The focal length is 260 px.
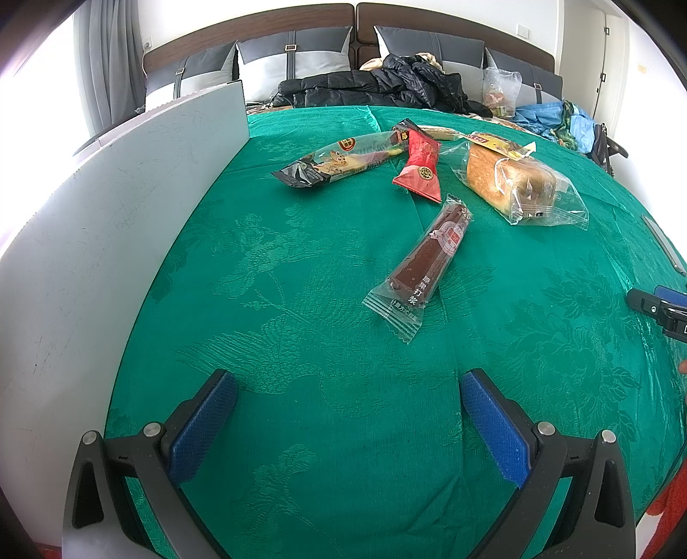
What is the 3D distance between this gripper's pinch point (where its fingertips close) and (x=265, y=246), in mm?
94

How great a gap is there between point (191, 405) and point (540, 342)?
0.555 feet

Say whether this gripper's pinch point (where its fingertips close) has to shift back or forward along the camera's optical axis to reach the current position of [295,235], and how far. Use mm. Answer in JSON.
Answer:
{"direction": "forward", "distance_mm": 43}

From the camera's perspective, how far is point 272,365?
11.6cm

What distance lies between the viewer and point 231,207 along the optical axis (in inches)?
7.98

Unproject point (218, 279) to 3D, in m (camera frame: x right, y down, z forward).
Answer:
(-0.080, -0.010, 0.150)

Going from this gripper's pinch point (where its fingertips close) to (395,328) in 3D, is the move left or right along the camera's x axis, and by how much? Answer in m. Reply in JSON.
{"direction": "right", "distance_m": 0.024}

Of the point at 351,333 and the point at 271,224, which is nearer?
the point at 351,333

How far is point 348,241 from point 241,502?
15.7 centimetres

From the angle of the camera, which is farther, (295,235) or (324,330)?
(295,235)

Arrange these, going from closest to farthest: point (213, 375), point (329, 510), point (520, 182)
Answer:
1. point (329, 510)
2. point (213, 375)
3. point (520, 182)

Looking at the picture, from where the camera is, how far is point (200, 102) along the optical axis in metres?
0.181

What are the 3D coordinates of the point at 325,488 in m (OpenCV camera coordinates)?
(-0.008, 0.074, 0.082)

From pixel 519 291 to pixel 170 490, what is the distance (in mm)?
187

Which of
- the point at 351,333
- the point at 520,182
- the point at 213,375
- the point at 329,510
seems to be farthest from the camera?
the point at 520,182

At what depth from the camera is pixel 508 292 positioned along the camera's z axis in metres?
0.141

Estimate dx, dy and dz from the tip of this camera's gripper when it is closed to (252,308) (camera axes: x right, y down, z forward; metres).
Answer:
(-0.051, -0.028, 0.006)

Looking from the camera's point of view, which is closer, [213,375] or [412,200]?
[213,375]

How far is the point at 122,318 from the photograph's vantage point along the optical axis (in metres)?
0.120

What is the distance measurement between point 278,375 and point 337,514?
0.066m

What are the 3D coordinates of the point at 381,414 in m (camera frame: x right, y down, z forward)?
(0.014, 0.049, 0.101)

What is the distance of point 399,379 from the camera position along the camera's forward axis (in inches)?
4.37

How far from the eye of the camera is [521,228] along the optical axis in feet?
0.602

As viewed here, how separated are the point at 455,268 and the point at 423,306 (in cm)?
4.3

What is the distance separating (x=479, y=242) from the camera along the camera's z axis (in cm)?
17.0

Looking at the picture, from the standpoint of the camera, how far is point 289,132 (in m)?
0.339

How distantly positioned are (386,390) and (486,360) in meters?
0.052
